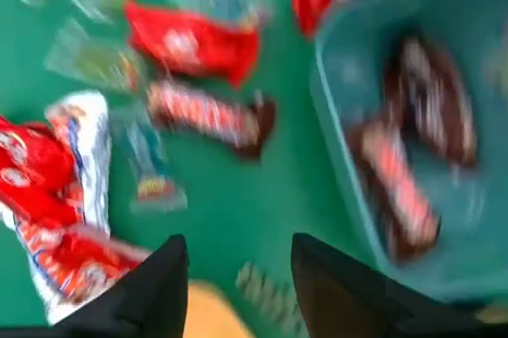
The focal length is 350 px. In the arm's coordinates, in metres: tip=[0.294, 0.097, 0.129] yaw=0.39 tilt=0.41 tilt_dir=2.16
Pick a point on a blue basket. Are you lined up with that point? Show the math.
Blue basket: at (492, 254)
Spot straight below the gripper: (237, 229)
Error right in the picture ≈ 0.138 m
Error up in the picture ≈ -0.011 m
Picture right, in the arm's axes = (cos(yaw), sin(yaw)) = (cos(0.39), sin(0.39)) = (0.925, 0.380)
Picture up, in the arm's axes = (-sin(yaw), cos(yaw)) = (-0.380, 0.925)
Move = error right × picture right + error up × picture up = 0.138 × (0.925, 0.380) + (-0.011) × (-0.380, 0.925) = (0.132, 0.042) m
New position = tip + move = (0.294, 0.097) + (0.132, 0.042) = (0.426, 0.139) m
Distance to move = √(0.132² + 0.042²) = 0.139 m
Lined up (within 0.02 m)? 0.139 ≥ 0.02, so no
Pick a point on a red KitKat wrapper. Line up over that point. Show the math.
Red KitKat wrapper: at (201, 48)
Spot straight below the gripper: (237, 229)
Error right in the picture ≈ -0.022 m
Error up in the picture ≈ 0.113 m
Picture right, in the arm's axes = (cos(yaw), sin(yaw)) = (cos(0.39), sin(0.39)) = (0.925, 0.380)
Picture up, in the arm's axes = (-sin(yaw), cos(yaw)) = (-0.380, 0.925)
Move = error right × picture right + error up × picture up = -0.022 × (0.925, 0.380) + 0.113 × (-0.380, 0.925) = (-0.063, 0.096) m
New position = tip + move = (0.294, 0.097) + (-0.063, 0.096) = (0.231, 0.193) m
Distance to move = √((-0.063)² + 0.096²) = 0.115 m
Lined up before the move (within 0.02 m)? 0.115 ≥ 0.02, so no
